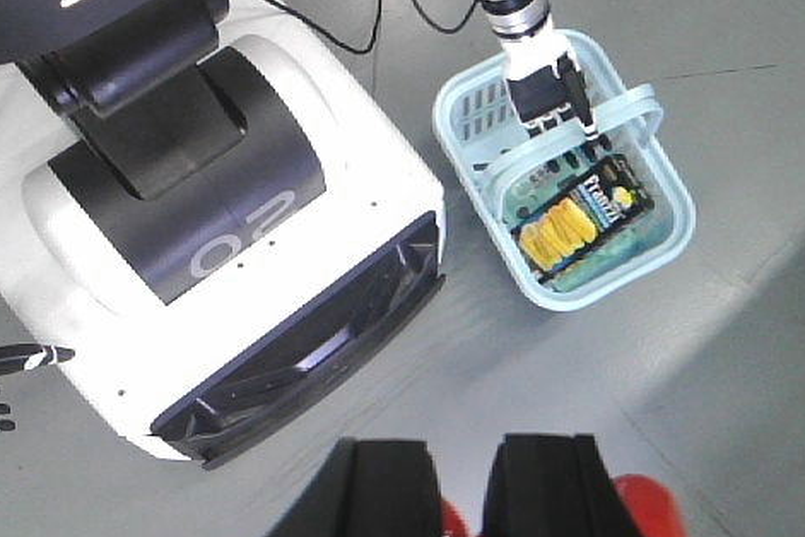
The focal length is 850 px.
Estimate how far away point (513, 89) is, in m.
0.854
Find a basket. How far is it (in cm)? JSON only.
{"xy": [663, 214], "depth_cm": 105.4}
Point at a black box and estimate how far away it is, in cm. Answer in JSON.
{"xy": [578, 223], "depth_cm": 102.8}
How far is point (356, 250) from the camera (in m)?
0.910
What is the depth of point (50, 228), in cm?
76.5
